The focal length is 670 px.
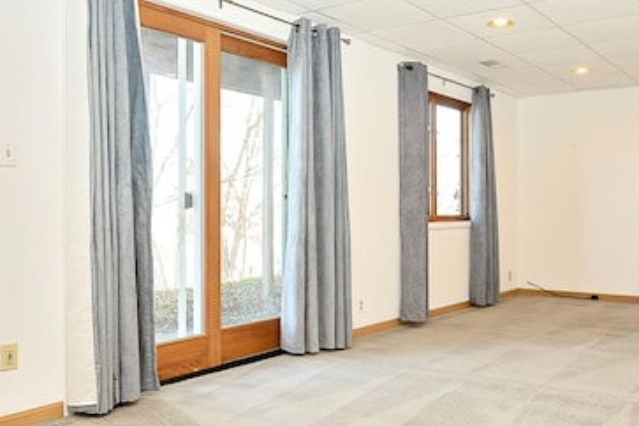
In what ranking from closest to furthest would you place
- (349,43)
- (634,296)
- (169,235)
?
(169,235) < (349,43) < (634,296)

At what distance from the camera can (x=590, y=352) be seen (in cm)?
445

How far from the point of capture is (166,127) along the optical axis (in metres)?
4.12

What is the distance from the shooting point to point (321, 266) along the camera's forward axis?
482 cm

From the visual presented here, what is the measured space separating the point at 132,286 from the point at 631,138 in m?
5.65

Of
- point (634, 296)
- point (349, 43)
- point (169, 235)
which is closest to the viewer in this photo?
point (169, 235)

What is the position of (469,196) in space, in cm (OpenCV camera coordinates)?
(159, -18, 695)

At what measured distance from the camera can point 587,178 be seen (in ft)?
24.0

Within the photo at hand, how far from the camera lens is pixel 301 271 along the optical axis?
4.64m

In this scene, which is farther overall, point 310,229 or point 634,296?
point 634,296

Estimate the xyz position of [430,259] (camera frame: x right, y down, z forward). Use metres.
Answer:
(1.05, 0.44, 6.24)

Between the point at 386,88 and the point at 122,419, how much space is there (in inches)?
137

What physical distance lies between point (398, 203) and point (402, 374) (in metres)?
2.05

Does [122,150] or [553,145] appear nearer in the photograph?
[122,150]

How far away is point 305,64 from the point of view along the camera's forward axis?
4.73 metres

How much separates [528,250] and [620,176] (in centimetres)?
137

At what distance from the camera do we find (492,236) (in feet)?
22.2

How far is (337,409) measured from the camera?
3379 mm

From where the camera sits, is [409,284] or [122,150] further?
[409,284]

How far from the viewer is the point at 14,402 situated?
3.27 meters

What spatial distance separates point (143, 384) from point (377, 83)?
3103 millimetres

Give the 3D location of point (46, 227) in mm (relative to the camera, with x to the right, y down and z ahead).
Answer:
(-1286, 76, 3407)

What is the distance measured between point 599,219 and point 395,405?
15.8ft
